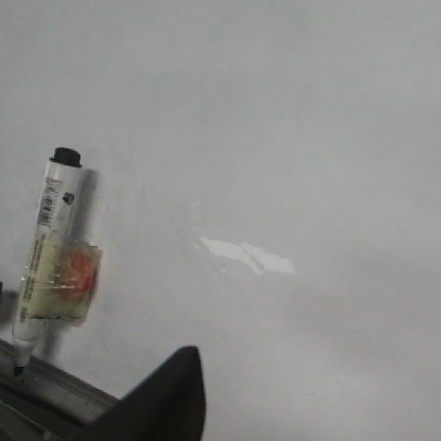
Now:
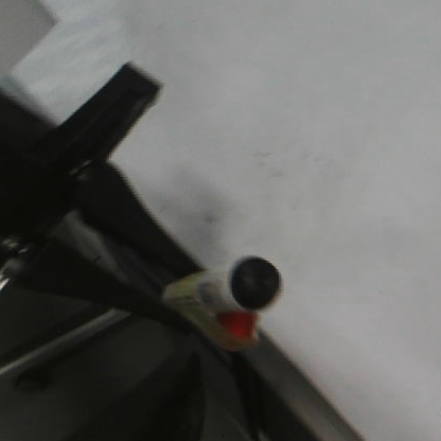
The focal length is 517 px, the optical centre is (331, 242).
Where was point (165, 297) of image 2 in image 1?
moved
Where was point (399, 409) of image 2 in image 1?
[240, 395]
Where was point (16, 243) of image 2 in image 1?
moved
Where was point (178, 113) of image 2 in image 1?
out of view
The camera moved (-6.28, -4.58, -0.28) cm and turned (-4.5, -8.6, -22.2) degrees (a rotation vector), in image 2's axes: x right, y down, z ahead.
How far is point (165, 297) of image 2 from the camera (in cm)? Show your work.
Same point in image 1: it moved, so can't triangulate
Depth by eye: about 23.0 cm
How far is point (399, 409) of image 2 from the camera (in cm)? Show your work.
Same point in image 1: (240, 395)
Lens distortion: small
With the camera's turn undone = (240, 395) rotated by (4.5, 8.6, 22.2) degrees = (276, 321)
Disparity in x = 276 - 399 = -123 px
Pixels from centre = 276 - 331 = -55 px
Depth = (focal length * move right - pixels from centre * move ahead) / disparity = (517 * (-6.28) - (-55) * (-0.28)) / (-123) = (-3246.76 - 15.4) / (-123) = -3262.16 / (-123) = 26.5 cm
